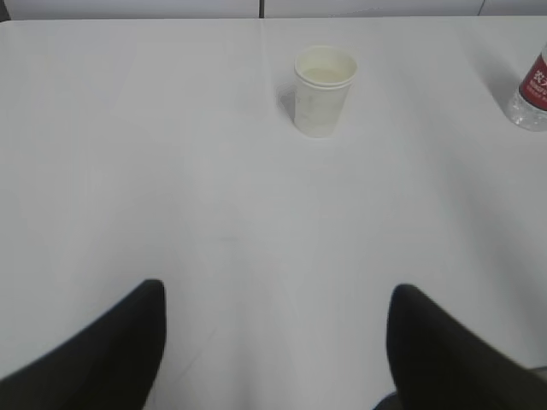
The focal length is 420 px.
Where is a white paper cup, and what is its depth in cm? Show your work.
Location: (325, 90)
Endpoints: (301, 132), (333, 47)
Span in pixels = √((333 − 301)² + (132 − 47)²) = 91 px
Physical span ≈ 10.1 cm
Distance from the camera = focal length × physical span / span in pixels = 420 × 10.1 / 91 = 46.6 cm
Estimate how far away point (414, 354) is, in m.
0.10
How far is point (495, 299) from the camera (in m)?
0.38
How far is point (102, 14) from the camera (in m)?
0.66
